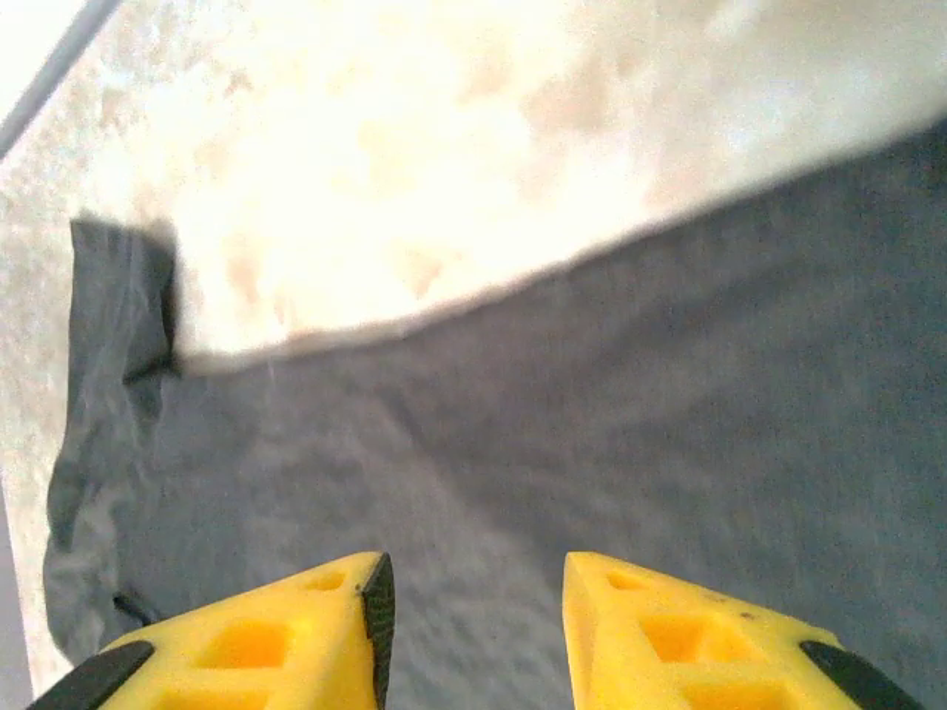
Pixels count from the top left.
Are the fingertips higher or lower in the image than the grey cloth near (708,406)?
Lower.
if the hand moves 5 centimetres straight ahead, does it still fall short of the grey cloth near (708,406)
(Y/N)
Y.
